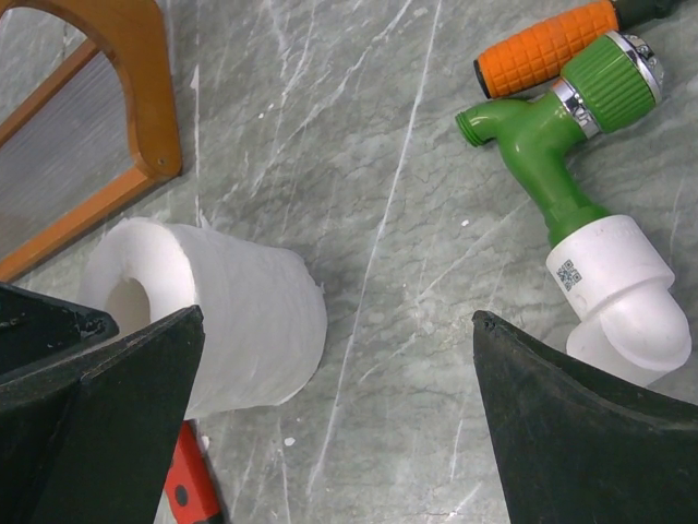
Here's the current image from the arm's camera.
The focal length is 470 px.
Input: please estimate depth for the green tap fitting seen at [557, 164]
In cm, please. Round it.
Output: about 21 cm
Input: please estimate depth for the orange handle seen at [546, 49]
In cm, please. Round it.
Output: about 22 cm
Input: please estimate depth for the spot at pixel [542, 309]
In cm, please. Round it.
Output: about 23 cm
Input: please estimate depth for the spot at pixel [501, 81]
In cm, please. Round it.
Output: about 23 cm
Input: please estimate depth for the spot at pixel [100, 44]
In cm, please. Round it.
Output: about 37 cm
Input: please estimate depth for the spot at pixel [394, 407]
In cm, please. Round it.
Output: about 26 cm
